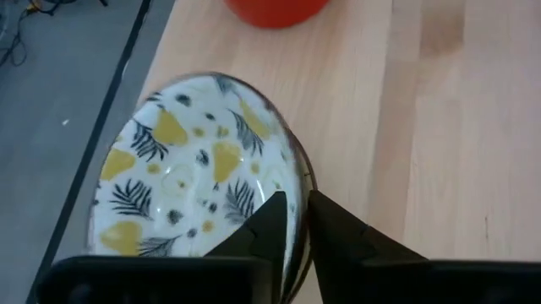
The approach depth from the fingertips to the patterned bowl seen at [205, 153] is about 5.0 centimetres.
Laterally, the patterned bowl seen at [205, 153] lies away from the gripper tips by 4.8 centimetres left.
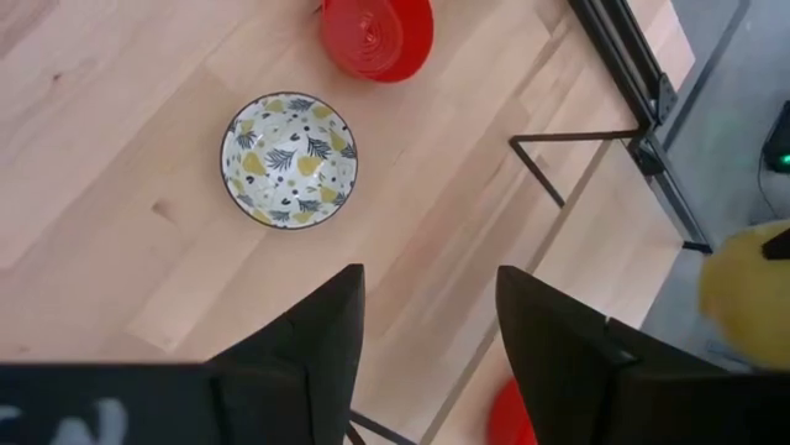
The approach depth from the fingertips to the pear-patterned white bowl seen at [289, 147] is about 29.9 centimetres.
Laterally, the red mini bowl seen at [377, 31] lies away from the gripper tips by 2.7 centimetres left.
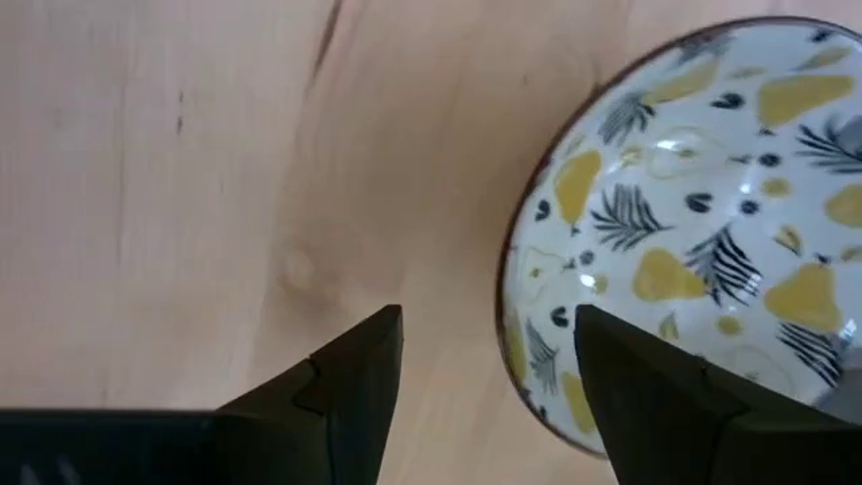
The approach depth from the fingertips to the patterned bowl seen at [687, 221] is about 4.8 centimetres.
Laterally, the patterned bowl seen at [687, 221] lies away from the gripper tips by 7.8 centimetres right.
